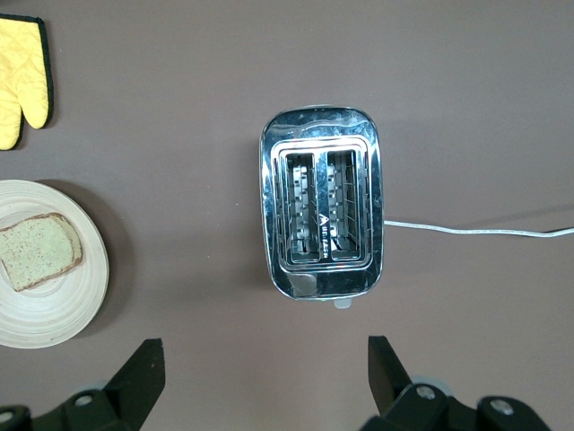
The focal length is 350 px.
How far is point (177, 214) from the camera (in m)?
0.629
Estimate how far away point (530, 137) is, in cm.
60.0
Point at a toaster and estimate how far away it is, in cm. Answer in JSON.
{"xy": [321, 216], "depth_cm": 43.9}
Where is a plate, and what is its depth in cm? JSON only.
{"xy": [46, 313], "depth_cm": 63.2}
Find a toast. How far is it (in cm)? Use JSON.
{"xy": [37, 252], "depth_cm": 60.8}
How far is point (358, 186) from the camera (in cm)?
44.5
